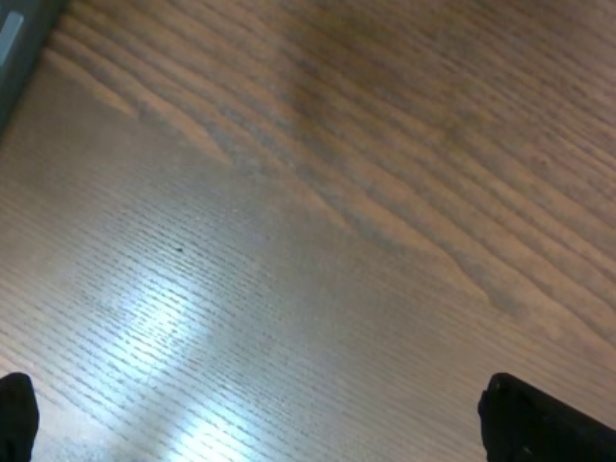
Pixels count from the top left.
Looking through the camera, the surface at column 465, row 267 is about 265 mm away.
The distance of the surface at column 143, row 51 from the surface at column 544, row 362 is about 282 mm.
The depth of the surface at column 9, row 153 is 243 mm.
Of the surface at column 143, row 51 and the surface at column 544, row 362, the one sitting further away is the surface at column 544, row 362.
